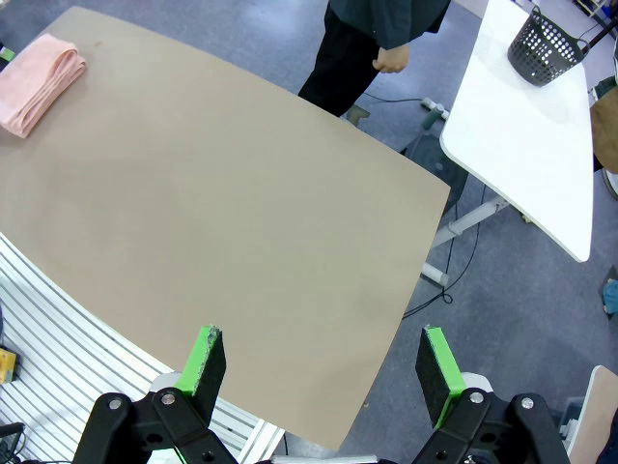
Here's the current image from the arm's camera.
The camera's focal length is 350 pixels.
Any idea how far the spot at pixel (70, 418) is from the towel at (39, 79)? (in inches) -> 30.8in.
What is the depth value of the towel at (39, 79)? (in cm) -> 58.5cm.
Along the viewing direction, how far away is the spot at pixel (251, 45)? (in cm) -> 183.4cm.
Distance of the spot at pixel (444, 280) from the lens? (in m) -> 1.574m.
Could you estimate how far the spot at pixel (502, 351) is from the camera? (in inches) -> 61.1in.
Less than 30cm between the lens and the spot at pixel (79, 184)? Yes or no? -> No.
